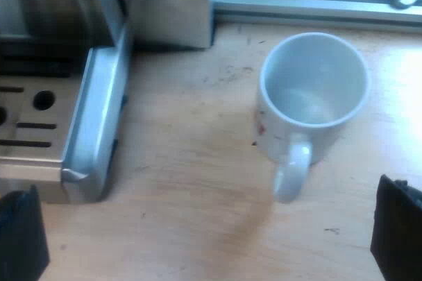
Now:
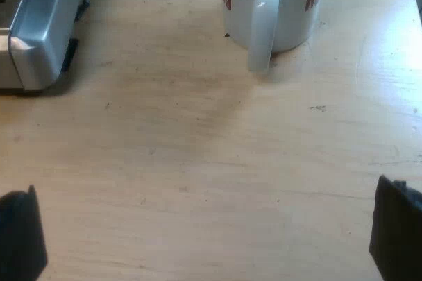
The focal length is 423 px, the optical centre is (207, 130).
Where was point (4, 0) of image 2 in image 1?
[55, 126]
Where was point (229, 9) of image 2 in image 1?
[259, 134]
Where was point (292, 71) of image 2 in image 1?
[311, 188]
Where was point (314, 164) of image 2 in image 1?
out of view
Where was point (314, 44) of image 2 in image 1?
[333, 160]
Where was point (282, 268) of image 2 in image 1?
out of view
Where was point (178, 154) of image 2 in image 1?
[208, 270]
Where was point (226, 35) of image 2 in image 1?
[253, 143]
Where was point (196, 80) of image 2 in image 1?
[225, 192]
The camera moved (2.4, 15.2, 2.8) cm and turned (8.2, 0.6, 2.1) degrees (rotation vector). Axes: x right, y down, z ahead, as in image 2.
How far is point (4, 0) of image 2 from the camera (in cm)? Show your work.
Match in image 1: (55, 126)
Lens distortion: small
Without the rotation = (55, 126) rotated by (-8.2, -0.6, -2.1) degrees = (50, 193)
Shift in y = 193 - 0 = 193 px
Pixels from centre = 193 - 130 = 63 px
Depth = (focal length · move down - pixels from centre · move ahead) / shift = (423 · 15.2 - 63 · 2.8) / 193 = (6429.6 - 176.4) / 193 = 6253.2 / 193 = 32.4 cm
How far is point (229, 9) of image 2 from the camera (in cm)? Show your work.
Match in image 1: (259, 134)
Lens distortion: small
Without the rotation = (259, 134) rotated by (-8.2, -0.6, -2.1) degrees = (256, 193)
Shift in y = 193 - 9 = 184 px
Pixels from centre = 193 - 130 = 63 px
Depth = (focal length · move down - pixels from centre · move ahead) / shift = (423 · 15.2 - 63 · 2.8) / 184 = (6429.6 - 176.4) / 184 = 6253.2 / 184 = 34.0 cm
